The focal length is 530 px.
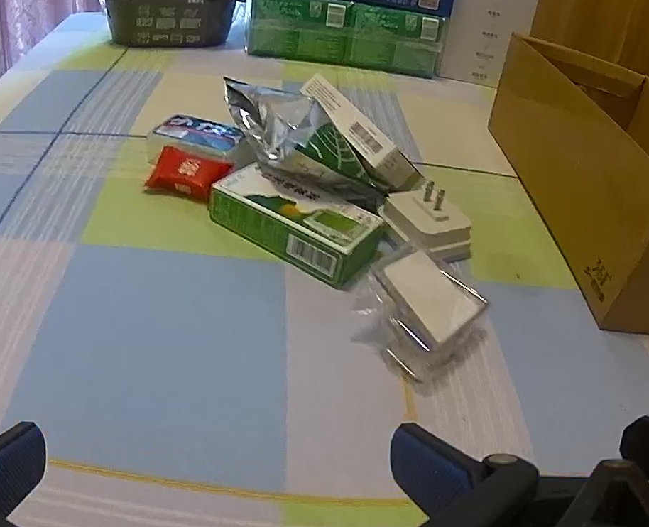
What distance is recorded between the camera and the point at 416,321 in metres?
0.298

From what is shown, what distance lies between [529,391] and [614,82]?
1.552 ft

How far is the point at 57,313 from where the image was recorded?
0.968ft

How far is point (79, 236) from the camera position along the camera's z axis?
354mm

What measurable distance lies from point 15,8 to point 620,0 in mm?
1670

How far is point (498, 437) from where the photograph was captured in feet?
0.936

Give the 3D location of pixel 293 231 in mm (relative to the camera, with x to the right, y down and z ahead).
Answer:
(-20, -21, 353)

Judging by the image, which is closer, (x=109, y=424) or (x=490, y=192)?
(x=109, y=424)

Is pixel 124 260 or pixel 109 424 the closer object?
pixel 109 424

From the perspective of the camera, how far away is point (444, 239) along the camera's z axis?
39.4 centimetres

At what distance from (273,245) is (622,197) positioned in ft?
0.884

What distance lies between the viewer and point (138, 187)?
0.415 metres

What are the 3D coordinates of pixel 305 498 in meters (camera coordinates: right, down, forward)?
(-0.006, 0.112, 0.237)

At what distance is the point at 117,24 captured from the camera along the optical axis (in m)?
0.638

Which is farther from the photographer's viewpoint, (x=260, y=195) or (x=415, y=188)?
(x=415, y=188)

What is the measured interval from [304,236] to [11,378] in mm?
203

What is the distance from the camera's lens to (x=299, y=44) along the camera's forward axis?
0.677 meters
